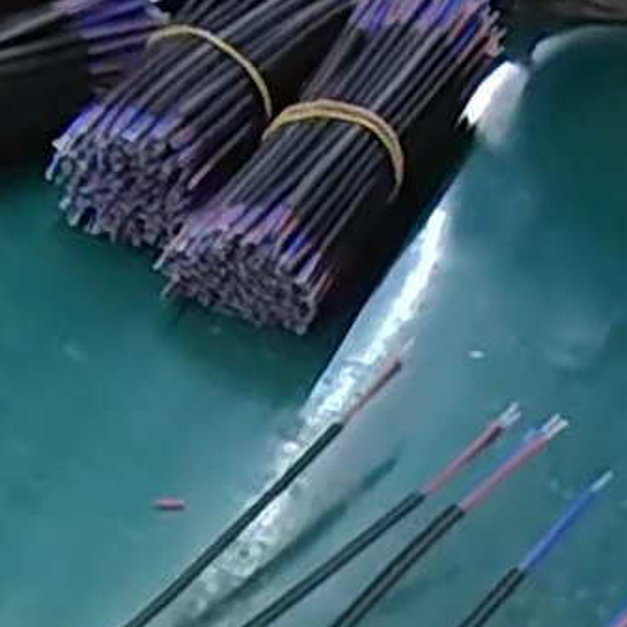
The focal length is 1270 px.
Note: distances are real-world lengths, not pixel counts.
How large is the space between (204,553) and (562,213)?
0.600ft

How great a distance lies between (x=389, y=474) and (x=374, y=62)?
0.156 meters

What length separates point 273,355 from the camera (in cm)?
38.9

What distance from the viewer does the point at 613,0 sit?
1.680 feet

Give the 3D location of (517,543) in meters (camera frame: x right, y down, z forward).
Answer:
(0.055, 0.063, 0.352)

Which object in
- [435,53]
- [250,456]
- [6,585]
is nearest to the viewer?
[6,585]

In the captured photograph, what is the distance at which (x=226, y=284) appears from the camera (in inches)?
15.15

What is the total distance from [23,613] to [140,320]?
4.32 inches

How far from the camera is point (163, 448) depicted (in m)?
0.362

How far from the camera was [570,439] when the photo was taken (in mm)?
371

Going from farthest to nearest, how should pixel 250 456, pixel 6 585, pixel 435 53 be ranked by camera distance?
pixel 435 53 > pixel 250 456 > pixel 6 585

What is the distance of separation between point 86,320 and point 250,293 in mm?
54

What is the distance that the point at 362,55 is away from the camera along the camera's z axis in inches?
17.45

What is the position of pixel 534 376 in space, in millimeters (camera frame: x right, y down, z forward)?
(66, 19, 391)

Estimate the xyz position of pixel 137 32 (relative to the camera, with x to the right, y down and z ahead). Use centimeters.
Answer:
(-6.0, -9.5, 43.4)

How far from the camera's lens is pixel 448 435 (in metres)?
0.369

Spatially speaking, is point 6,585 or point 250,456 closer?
point 6,585

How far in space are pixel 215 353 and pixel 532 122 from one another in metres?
0.167

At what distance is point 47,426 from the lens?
36.5 centimetres

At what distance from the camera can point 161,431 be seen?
1.205 feet

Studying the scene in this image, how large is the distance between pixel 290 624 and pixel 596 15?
29.3cm

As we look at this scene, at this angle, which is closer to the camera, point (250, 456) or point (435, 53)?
point (250, 456)
